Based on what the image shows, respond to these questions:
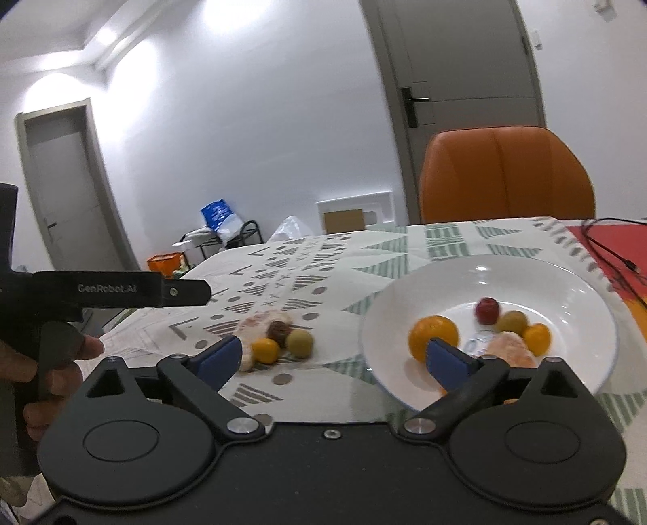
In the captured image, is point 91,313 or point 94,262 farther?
point 94,262

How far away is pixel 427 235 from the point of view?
0.469 meters

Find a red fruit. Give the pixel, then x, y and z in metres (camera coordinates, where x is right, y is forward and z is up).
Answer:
[487,309], at (0.135, 0.237, -0.037)

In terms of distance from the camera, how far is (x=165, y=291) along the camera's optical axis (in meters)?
0.172

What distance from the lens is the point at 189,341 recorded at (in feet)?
1.099

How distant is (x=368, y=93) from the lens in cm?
147.5

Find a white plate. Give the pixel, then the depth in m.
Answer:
(485,275), 0.275 m

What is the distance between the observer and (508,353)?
18.0 centimetres

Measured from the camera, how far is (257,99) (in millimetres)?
1652

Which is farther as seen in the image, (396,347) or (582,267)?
(582,267)

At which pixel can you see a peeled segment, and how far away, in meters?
[509, 351], 0.181 meters

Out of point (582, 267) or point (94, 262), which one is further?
point (94, 262)

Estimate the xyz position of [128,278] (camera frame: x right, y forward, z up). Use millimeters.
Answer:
(-113, 140, -7)

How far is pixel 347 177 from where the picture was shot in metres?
1.740

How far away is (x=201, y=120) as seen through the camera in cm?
181.0

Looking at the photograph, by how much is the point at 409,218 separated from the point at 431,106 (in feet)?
2.221

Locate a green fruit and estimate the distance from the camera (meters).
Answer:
(512, 322), 0.207 meters

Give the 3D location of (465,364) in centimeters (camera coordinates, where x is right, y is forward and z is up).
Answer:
(4.5, 9.2, -3.3)

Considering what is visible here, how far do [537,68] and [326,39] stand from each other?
3.955ft

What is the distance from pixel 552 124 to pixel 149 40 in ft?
9.523

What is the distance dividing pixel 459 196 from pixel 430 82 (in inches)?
43.51
